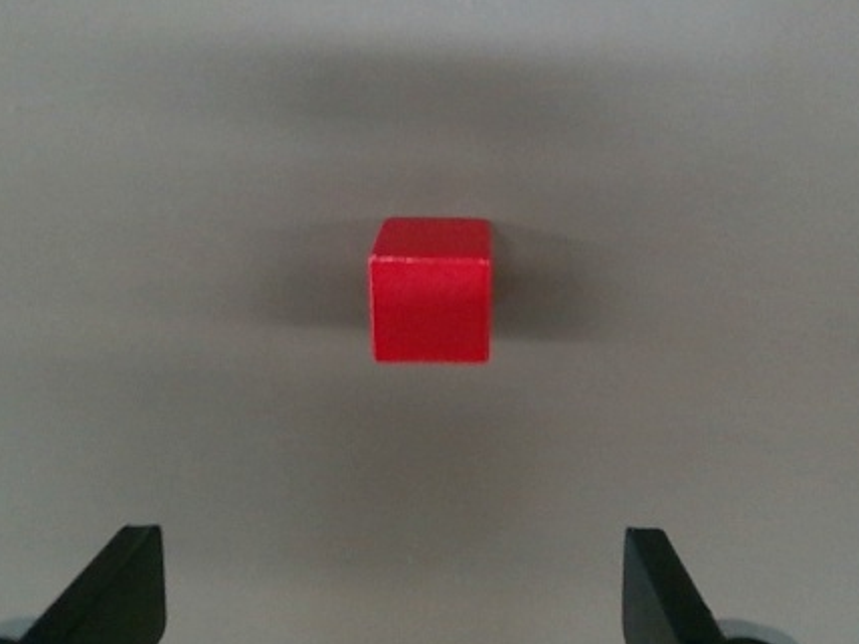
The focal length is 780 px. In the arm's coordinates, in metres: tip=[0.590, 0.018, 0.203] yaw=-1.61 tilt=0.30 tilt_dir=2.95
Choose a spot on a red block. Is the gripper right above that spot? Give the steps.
Red block: at (431, 262)
Going straight down, the gripper lands at: (435, 256)
Error right in the picture ≈ -0.002 m
Error up in the picture ≈ -0.001 m
Picture right, in the arm's axes = (cos(yaw), sin(yaw)) = (cos(-1.61), sin(-1.61)) = (-0.039, -0.999)
Picture up, in the arm's axes = (-sin(yaw), cos(yaw)) = (0.999, -0.039)
Move = error right · picture right + error up · picture up = -0.002 · (-0.039, -0.999) + (-0.001) · (0.999, -0.039) = (-0.001, 0.002) m
New position = tip + move = (0.590, 0.018) + (-0.001, 0.002) = (0.589, 0.020) m
Length of the move = √((-0.001)² + 0.002²) = 0.002 m
Lined up (within 0.02 m)? 0.002 < 0.02, so yes
